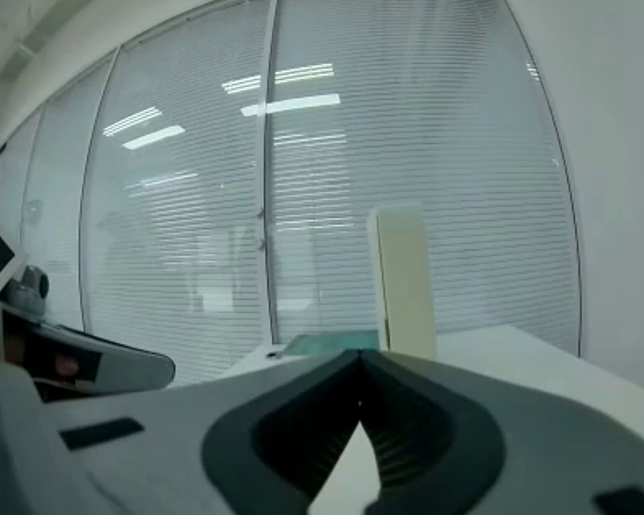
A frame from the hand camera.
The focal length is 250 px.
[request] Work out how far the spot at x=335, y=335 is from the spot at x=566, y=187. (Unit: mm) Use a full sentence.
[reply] The vector from the spot at x=335, y=335 to the spot at x=566, y=187 has a length of 944 mm.
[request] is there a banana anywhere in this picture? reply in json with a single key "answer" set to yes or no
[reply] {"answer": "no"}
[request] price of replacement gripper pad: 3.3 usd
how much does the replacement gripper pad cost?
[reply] 3.3 usd
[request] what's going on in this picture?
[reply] a gripper with dark jaws is pointed at a white table with an upright cream-colored block-like object on it, in front of glass panels with blinds.
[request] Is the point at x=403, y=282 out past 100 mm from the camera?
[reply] Yes.
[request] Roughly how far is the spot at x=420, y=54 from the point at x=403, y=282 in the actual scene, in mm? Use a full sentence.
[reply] The distance separating the spot at x=420, y=54 and the point at x=403, y=282 is roughly 926 mm.
